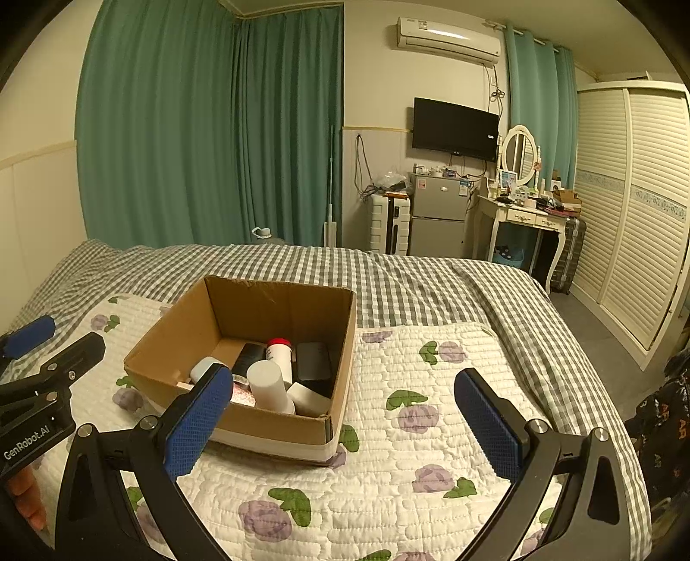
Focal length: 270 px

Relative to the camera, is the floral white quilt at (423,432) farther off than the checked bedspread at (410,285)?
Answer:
no
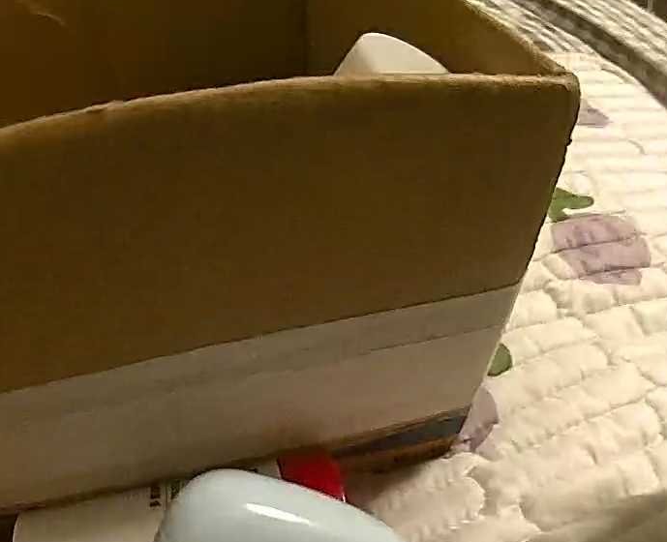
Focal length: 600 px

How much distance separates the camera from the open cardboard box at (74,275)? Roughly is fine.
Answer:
8 cm
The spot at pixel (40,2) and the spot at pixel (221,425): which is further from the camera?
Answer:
the spot at pixel (40,2)
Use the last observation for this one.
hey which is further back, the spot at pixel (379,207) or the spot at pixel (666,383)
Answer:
the spot at pixel (666,383)
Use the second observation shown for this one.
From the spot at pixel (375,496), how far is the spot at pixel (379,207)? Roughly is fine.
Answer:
8 cm
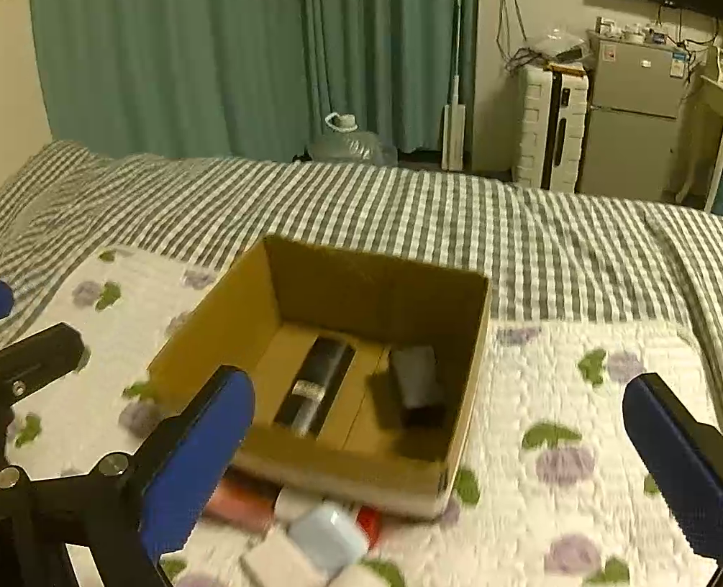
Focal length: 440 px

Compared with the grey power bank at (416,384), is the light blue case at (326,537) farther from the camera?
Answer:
no
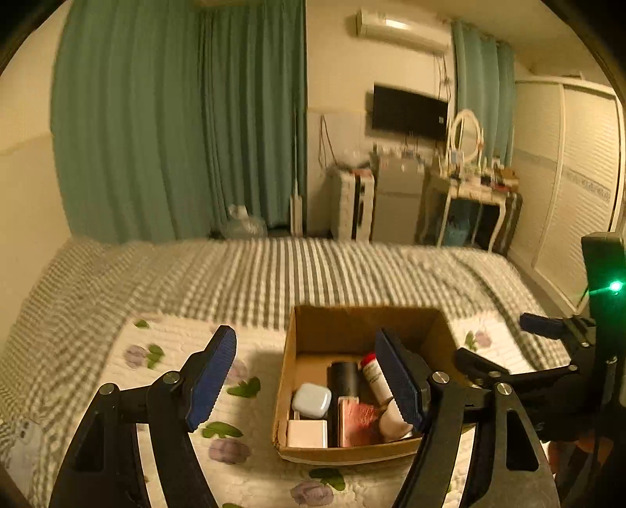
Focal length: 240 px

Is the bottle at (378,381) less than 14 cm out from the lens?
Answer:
no
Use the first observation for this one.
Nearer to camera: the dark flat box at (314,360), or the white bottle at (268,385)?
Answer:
the white bottle
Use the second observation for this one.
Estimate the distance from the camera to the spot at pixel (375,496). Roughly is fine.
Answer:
14 cm
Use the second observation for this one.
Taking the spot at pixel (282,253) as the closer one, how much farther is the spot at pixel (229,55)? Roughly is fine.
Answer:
16 cm
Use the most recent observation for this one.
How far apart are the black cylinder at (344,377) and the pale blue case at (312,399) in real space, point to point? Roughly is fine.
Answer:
6 cm
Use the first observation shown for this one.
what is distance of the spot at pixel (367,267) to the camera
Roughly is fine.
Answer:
55 cm
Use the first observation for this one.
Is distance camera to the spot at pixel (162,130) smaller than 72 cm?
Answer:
no
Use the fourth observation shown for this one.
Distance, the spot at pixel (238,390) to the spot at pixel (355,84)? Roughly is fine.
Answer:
223 cm
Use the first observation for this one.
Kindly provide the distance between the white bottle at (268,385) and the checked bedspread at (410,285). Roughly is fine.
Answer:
37 cm
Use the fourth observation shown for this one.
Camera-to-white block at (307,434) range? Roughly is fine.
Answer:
24 cm
